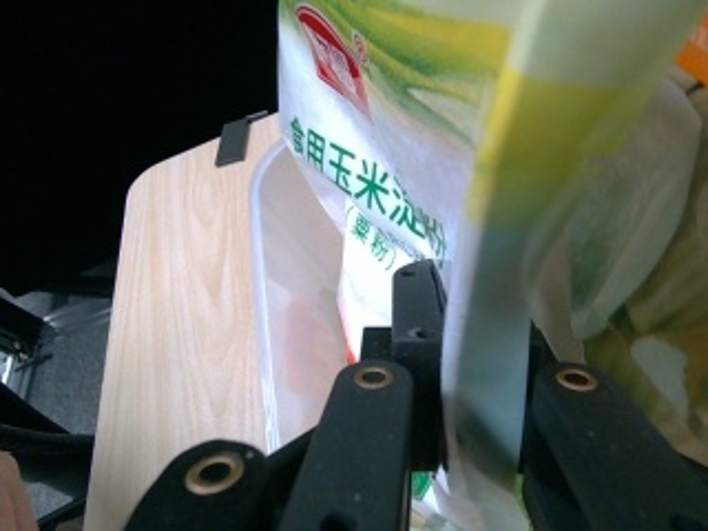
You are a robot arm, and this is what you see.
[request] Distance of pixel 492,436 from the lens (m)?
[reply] It's roughly 0.073 m from the lens.
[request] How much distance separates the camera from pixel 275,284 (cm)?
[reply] 15.0 cm from the camera.
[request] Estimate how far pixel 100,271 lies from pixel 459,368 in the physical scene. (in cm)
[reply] About 122.8 cm apart.
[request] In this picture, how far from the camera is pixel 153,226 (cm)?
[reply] Maybe 33.2 cm.
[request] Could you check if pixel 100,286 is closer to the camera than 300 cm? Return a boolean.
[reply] true
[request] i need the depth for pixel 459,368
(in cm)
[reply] The depth is 7.0 cm.
